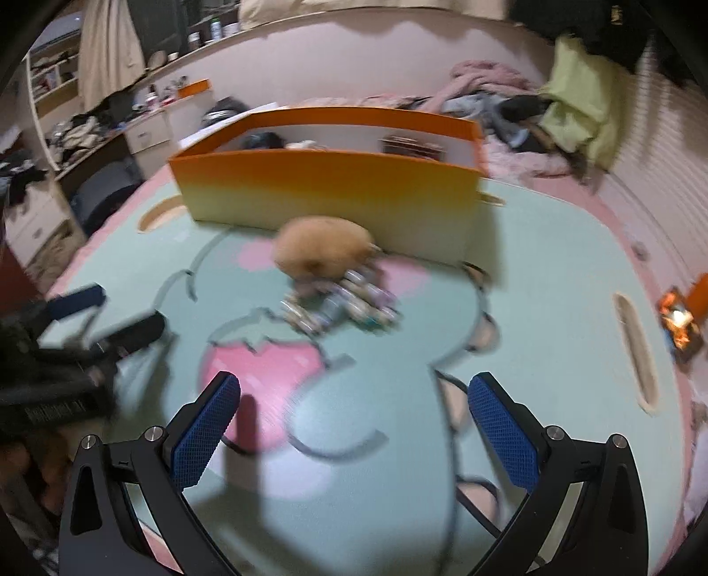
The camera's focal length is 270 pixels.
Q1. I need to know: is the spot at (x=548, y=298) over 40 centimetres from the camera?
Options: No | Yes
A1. No

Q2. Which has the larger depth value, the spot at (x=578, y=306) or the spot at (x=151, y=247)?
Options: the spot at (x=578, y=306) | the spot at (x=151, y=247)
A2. the spot at (x=151, y=247)

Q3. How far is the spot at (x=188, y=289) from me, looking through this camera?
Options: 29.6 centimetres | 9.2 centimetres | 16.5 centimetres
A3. 16.5 centimetres

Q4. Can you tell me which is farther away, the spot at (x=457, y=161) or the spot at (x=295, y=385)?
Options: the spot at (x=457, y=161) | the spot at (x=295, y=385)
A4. the spot at (x=457, y=161)

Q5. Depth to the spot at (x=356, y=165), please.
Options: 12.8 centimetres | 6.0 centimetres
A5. 12.8 centimetres

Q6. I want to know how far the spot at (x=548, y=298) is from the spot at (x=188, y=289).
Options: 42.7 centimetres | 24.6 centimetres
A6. 24.6 centimetres

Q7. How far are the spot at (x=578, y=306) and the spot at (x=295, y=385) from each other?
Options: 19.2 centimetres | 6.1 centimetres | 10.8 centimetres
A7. 19.2 centimetres

